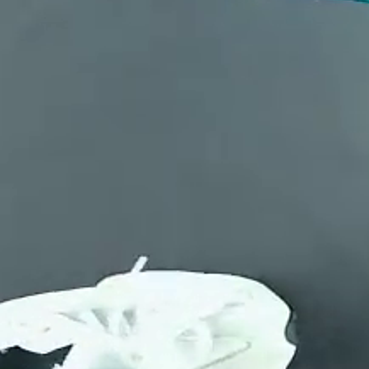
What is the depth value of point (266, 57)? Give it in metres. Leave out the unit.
0.295
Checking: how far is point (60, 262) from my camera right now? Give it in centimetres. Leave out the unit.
22.5
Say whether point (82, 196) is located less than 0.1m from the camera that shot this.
no
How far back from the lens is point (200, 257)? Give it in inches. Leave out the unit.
9.3
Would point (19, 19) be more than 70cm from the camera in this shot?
no
